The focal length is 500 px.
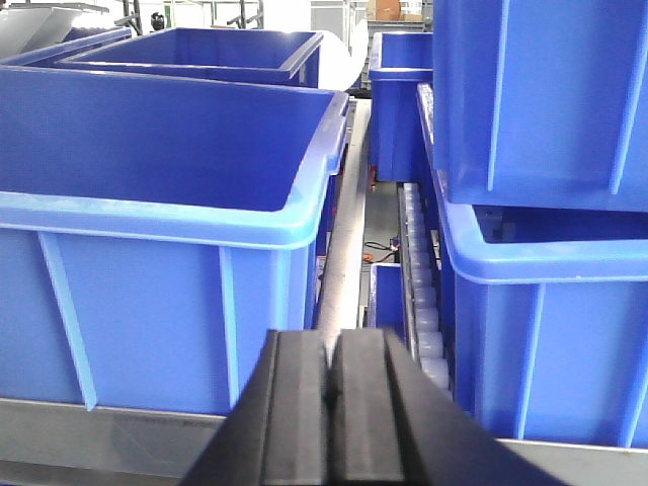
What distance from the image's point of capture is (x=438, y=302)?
52.6cm

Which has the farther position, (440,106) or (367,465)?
(440,106)

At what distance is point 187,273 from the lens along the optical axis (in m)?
0.286

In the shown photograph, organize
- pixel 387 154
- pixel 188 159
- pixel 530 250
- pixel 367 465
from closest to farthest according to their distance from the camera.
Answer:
pixel 367 465 < pixel 530 250 < pixel 188 159 < pixel 387 154

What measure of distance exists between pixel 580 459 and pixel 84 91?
0.592 meters

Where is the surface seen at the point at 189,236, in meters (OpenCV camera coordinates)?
(-0.070, 0.006, 0.263)

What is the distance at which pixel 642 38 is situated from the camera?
24.1 cm

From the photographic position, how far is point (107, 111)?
1.883 feet

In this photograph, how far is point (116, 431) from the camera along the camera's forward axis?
34.2 centimetres

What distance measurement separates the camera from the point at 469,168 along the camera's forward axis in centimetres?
31.5

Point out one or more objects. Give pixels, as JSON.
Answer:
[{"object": "blue crate", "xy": [163, 203]}]

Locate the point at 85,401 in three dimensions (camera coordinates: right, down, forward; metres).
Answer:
(-0.157, 0.116, 0.331)

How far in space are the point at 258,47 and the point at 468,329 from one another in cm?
84.9

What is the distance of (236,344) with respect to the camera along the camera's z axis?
30.7cm

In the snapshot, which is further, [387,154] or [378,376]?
[387,154]

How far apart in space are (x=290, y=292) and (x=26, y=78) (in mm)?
475

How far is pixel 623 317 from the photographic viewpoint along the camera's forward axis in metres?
0.285

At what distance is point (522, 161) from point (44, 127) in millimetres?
546
